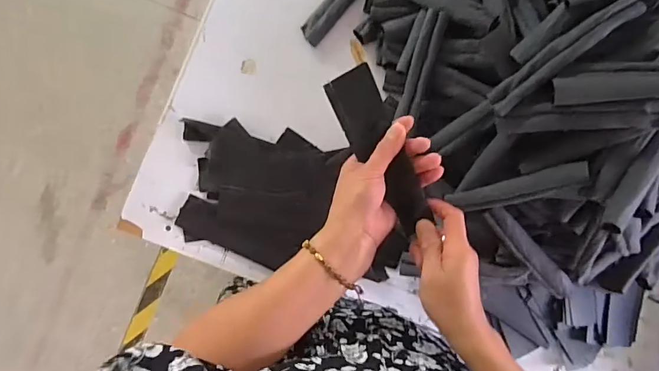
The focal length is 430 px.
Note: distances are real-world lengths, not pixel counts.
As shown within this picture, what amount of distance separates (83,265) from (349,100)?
1.35 metres

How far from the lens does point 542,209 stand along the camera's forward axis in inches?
23.83

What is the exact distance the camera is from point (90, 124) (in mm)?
1521

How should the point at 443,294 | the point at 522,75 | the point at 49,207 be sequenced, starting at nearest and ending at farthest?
1. the point at 443,294
2. the point at 522,75
3. the point at 49,207

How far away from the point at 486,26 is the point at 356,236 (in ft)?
1.23

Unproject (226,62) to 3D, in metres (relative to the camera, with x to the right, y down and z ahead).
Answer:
(-0.157, -0.189, 0.664)

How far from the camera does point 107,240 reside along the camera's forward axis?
4.800ft

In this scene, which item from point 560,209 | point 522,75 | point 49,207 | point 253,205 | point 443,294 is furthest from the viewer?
point 49,207

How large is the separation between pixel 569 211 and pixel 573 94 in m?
0.18

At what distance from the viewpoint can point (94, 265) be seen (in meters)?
1.45

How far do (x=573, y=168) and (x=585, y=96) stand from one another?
0.296 ft

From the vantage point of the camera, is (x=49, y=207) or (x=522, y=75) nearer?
(x=522, y=75)

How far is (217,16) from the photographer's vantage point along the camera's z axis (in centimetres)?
66.1

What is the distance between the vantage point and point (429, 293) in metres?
0.42

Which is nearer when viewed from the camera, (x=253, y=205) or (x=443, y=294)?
(x=443, y=294)

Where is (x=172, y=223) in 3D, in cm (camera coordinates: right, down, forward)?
(-23.8, 5.7, 65.8)

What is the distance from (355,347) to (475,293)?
12.9cm

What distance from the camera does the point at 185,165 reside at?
65.7 centimetres

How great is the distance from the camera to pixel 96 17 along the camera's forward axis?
1.51 m

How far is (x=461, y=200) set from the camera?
0.61m

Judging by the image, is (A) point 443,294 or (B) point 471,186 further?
(B) point 471,186

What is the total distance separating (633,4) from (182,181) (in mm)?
626

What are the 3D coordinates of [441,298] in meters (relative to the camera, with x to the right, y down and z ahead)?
(0.109, 0.110, 0.408)
